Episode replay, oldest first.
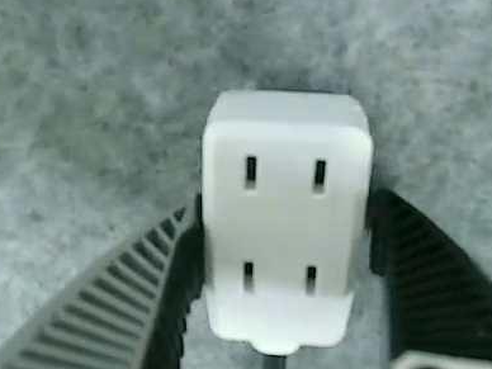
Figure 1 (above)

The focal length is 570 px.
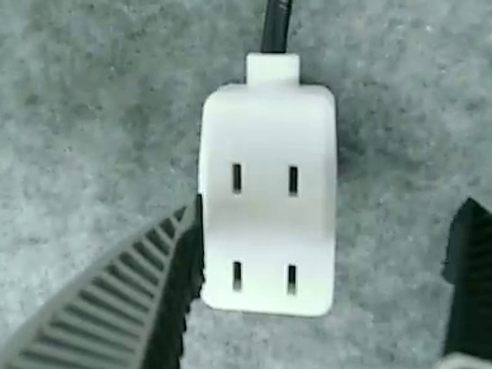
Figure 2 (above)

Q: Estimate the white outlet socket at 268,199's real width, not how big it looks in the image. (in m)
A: 0.030 metres
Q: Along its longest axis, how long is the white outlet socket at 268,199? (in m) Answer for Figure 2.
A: 0.058 metres
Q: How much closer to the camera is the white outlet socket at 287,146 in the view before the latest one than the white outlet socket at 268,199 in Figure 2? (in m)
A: 0.024 metres
